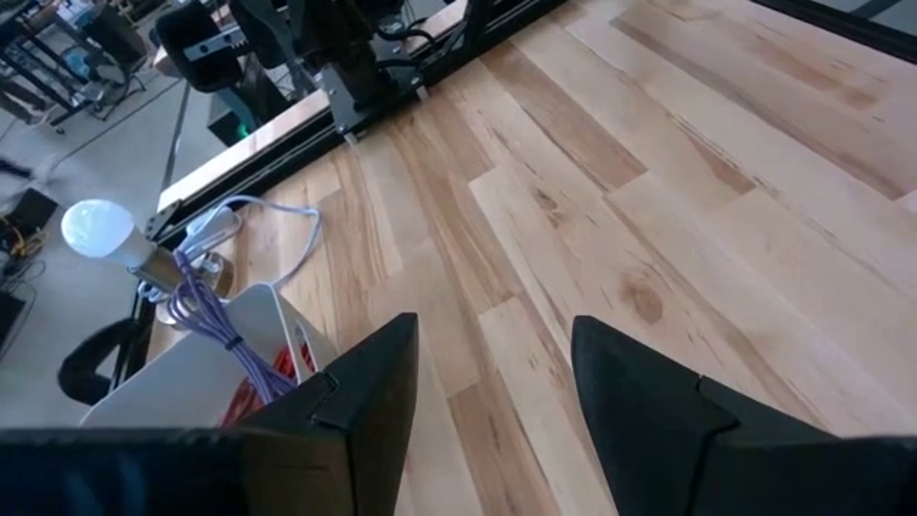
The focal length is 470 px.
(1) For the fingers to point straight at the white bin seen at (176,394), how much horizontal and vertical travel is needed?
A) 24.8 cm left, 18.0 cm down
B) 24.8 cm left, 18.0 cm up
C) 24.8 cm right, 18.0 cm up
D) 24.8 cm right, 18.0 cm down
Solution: A
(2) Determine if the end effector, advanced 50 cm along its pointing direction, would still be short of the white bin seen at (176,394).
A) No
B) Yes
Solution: A
